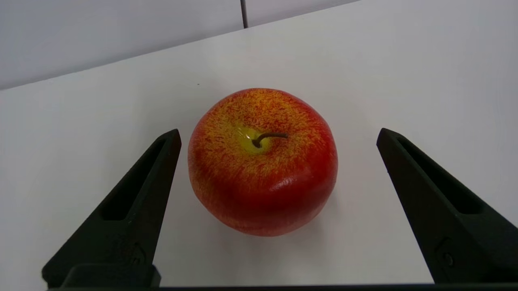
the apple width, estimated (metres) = 0.077
